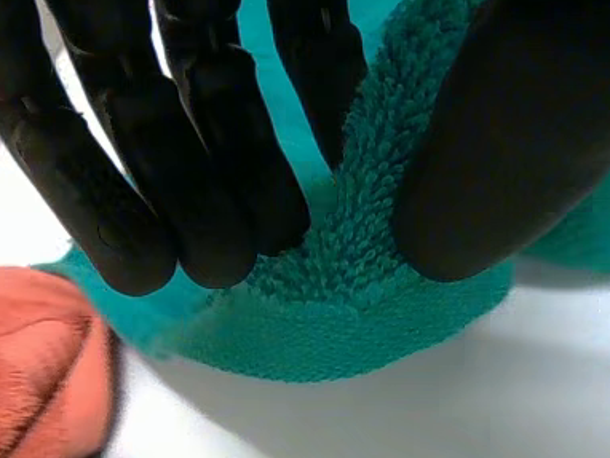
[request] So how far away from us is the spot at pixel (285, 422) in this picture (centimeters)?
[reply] 19.3 centimeters
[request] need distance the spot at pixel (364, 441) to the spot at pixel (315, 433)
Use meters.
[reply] 0.018 meters
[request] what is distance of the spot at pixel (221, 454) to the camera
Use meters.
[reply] 0.200 meters
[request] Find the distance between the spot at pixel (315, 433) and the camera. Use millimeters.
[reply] 183 millimeters
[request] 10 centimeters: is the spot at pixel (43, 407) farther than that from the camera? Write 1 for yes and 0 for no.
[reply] 1
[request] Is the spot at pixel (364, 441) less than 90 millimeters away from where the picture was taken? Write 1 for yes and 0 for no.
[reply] 0
